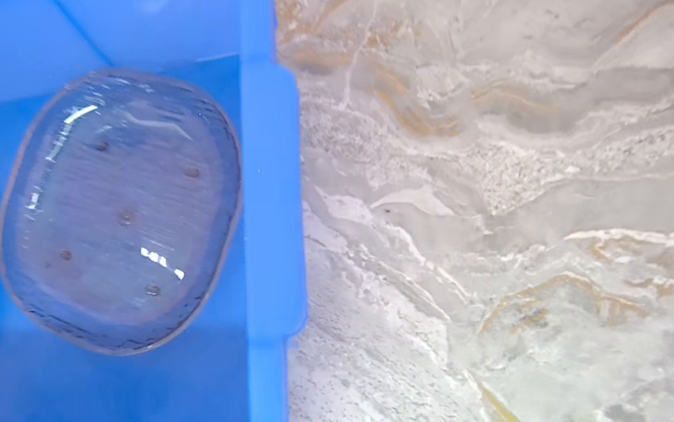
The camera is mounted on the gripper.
Depth reading at the point at (x=487, y=241)?
roughly 10.4 inches
Tell me how far into the scene the point at (x=279, y=210) sits, measured from the camera.
roughly 6.7 inches
How far is it from the point at (x=279, y=210) over to the point at (x=487, y=241)?
roughly 5.1 inches
